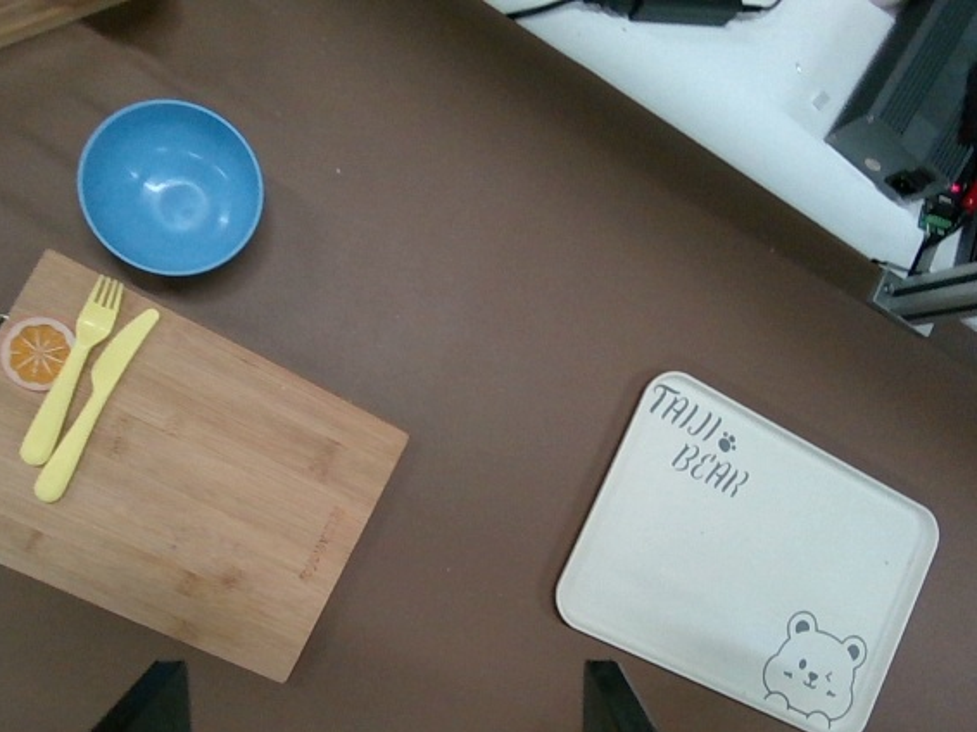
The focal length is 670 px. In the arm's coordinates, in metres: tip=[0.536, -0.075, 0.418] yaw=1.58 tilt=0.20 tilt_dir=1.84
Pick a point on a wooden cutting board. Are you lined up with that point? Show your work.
Wooden cutting board: pixel (208, 522)
Spot straight below the gripper: (328, 478)
Error right in the image ≈ -0.098 m
Error up in the image ≈ -0.032 m
Image right, in the arm's axes = (cos(yaw), sin(yaw)) = (cos(1.58), sin(1.58)) = (-0.009, 1.000)
Image up, in the arm's axes = (-sin(yaw), cos(yaw)) = (-1.000, -0.009)
Move = error right × image right + error up × image up = -0.098 × (-0.009, 1.000) + (-0.032) × (-1.000, -0.009) = (0.033, -0.098) m
Target = tip + move = (0.536, -0.075) + (0.033, -0.098) = (0.569, -0.173) m
Length of the move = √(0.033² + (-0.098)²) = 0.103 m
Lined up (within 0.02 m)? 0.103 ≥ 0.02, so no
